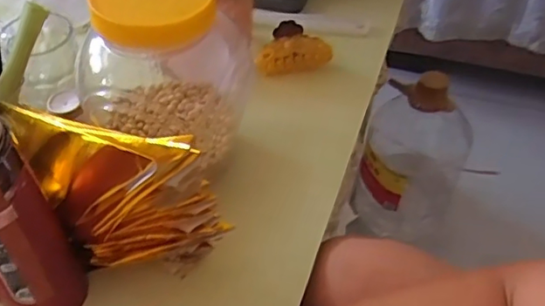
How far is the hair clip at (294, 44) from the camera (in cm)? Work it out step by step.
Edge pixels: (257, 55), (333, 55)
Real size ≈ 8.6 cm
Apparent size = 333 - 257 = 76 px
Focal length ≈ 560 px
Distance from the camera = focal length * real size / apparent size = 560 * 8.6 / 76 = 63.4 cm
